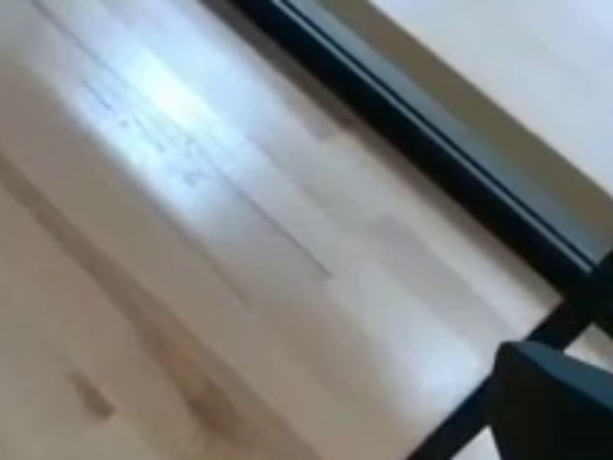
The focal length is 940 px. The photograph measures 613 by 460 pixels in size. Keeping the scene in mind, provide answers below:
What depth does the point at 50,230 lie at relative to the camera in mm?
382

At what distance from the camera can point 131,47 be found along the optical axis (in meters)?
0.501

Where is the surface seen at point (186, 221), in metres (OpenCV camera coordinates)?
(-0.055, -0.004, 0.423)

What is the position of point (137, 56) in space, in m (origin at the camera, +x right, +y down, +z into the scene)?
(-0.091, -0.093, 0.497)

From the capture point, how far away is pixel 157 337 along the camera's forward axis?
0.368m

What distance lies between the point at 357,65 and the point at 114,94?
0.159 metres

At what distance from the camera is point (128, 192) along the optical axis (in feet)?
1.376

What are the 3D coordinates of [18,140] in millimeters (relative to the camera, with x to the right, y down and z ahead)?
(-130, -41, 410)

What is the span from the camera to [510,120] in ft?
0.967

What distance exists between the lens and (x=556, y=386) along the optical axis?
0.099 m

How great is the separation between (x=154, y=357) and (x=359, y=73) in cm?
25.4

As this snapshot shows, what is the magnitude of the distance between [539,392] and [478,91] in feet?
0.675

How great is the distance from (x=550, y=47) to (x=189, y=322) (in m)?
0.169

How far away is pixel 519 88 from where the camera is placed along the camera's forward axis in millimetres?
310

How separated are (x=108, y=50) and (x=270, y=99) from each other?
0.093 metres

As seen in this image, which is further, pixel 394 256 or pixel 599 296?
pixel 394 256

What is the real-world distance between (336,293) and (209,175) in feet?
0.275

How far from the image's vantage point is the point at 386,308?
1.452 ft

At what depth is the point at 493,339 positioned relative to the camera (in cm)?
46.2

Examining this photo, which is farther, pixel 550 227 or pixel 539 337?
pixel 550 227

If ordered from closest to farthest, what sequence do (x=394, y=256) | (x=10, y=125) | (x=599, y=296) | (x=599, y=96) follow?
1. (x=599, y=296)
2. (x=599, y=96)
3. (x=10, y=125)
4. (x=394, y=256)

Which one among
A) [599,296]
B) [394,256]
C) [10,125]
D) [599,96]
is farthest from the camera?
[394,256]
